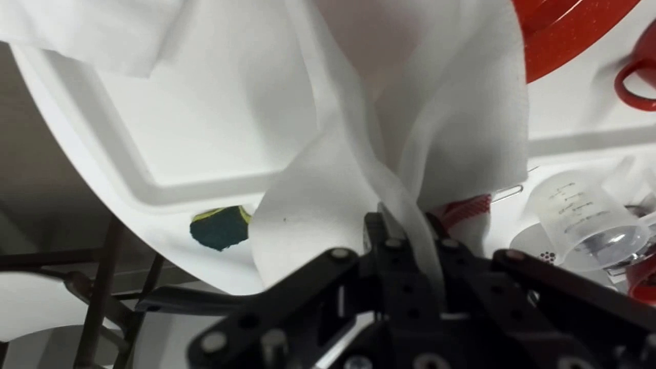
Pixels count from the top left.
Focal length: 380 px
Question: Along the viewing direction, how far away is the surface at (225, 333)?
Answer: Approximately 8.7 centimetres

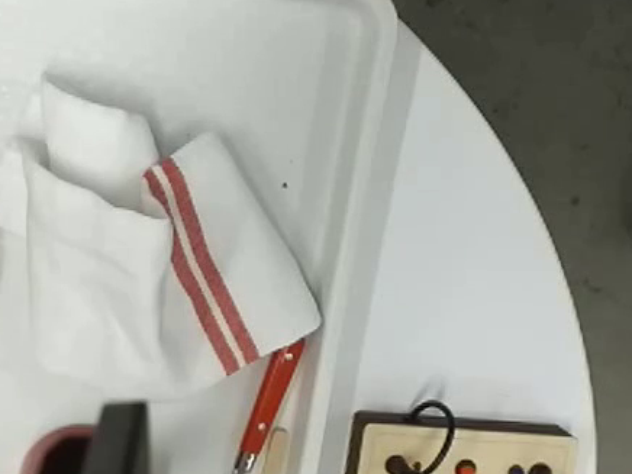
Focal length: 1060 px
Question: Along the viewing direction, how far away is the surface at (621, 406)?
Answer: Approximately 152.7 centimetres

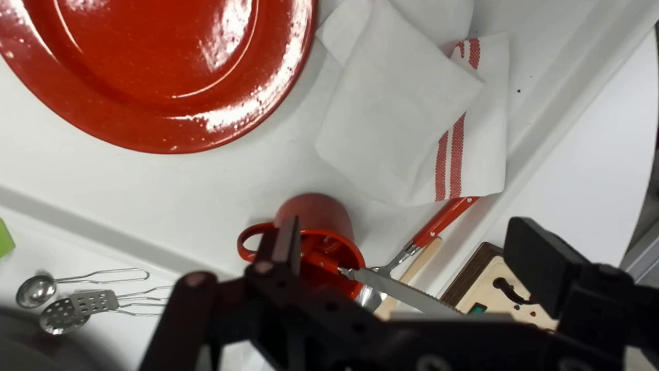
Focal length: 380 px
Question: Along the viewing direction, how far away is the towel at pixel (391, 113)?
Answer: Approximately 27.6 centimetres

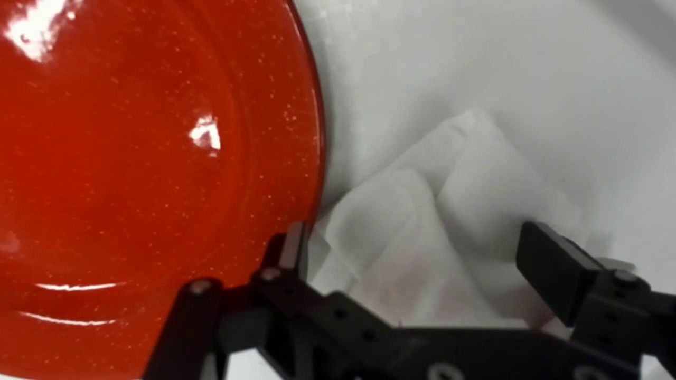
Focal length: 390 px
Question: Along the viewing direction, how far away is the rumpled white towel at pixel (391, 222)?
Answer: Approximately 18.0 centimetres

